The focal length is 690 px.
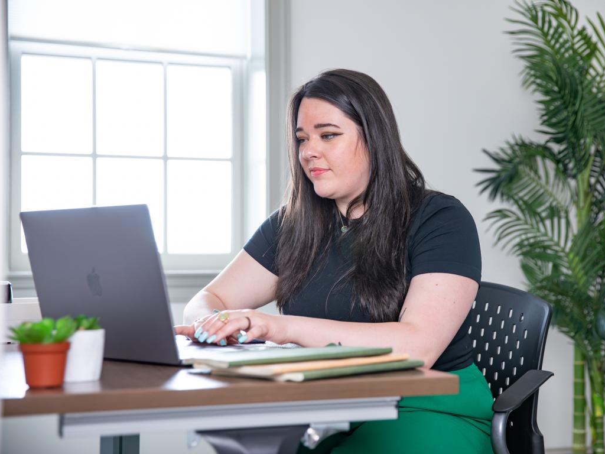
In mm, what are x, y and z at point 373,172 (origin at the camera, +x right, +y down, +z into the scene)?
(187, -145, 1828)

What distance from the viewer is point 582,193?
313 centimetres

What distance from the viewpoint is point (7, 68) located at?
2861 millimetres

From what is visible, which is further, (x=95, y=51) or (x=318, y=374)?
(x=95, y=51)

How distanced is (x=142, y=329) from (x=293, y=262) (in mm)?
820

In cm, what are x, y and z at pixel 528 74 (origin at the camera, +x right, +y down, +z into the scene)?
(107, -72, 326)

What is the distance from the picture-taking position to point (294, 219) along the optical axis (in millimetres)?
1983

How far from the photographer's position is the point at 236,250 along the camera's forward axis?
10.5 feet

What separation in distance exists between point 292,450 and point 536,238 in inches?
99.4

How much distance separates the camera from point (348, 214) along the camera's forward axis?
190cm

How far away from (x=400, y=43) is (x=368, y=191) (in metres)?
1.64

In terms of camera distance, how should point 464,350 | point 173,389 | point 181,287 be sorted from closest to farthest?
point 173,389 < point 464,350 < point 181,287

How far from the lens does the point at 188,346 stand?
4.42ft

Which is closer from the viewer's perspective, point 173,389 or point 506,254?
point 173,389

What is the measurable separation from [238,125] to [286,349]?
2.28m

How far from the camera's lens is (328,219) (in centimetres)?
193

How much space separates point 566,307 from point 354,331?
2018 millimetres

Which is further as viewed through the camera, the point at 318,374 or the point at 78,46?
the point at 78,46

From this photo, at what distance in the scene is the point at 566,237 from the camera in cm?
310

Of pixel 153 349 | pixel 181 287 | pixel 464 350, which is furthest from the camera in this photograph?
pixel 181 287

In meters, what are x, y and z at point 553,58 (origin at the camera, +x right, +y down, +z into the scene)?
(1.09, -0.73, 3.01)

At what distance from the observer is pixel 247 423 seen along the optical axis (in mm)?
881

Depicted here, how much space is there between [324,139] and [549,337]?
2.16m
